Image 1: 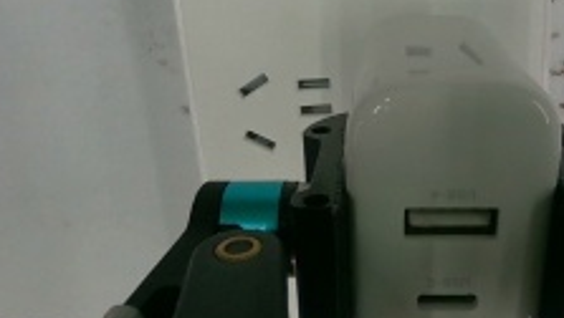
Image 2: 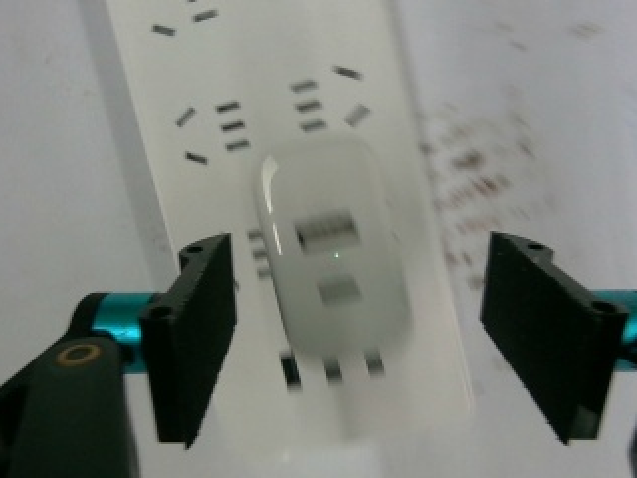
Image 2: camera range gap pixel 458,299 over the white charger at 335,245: 0.027 m
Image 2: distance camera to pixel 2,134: 0.171 m
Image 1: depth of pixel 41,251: 0.191 m
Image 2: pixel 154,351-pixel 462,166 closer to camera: Pixel 154,351
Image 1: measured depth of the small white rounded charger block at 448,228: 0.082 m
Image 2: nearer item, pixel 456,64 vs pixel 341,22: Pixel 341,22
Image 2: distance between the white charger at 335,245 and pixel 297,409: 0.056 m
